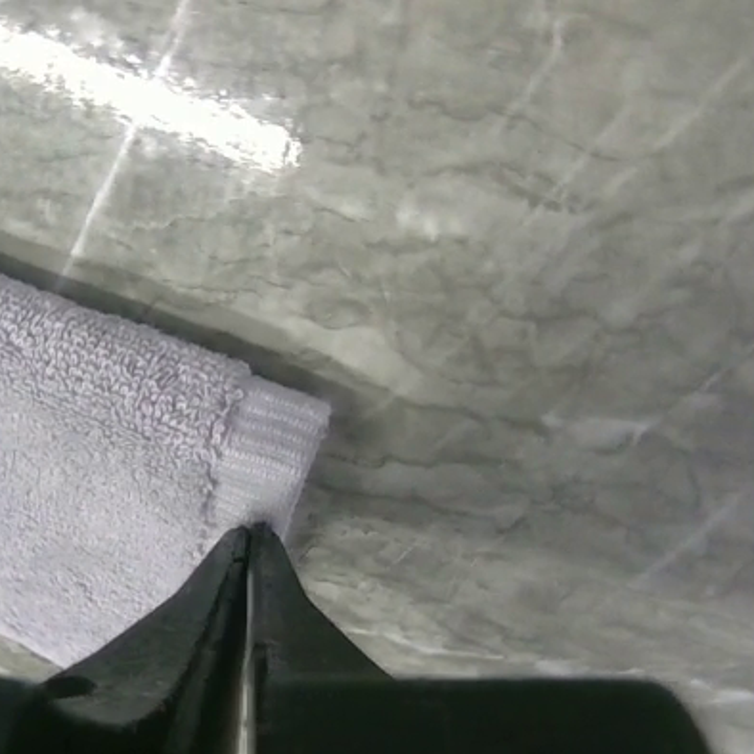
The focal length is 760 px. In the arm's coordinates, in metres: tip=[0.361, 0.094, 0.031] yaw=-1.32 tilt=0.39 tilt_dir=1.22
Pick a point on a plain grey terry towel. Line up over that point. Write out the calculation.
Plain grey terry towel: pixel (22, 458)
Spot straight below the gripper: (263, 524)
Offset right in the image ≈ -0.060 m
Offset up in the image ≈ 0.000 m
Image right, in the arm's axes = (cos(yaw), sin(yaw)) = (cos(-1.32), sin(-1.32)) = (0.248, -0.969)
Image up, in the arm's axes = (-sin(yaw), cos(yaw)) = (0.969, 0.248)
Move = offset right * image right + offset up * image up = -0.060 * (0.248, -0.969) + 0.000 * (0.969, 0.248) = (-0.015, 0.058) m
New position = tip + move = (0.361, 0.094) + (-0.015, 0.058) = (0.346, 0.152) m
Distance to move = sqrt((-0.015)^2 + 0.058^2) = 0.060 m
Lined up to begin with (within 0.02 m)? 0.060 >= 0.02, so no
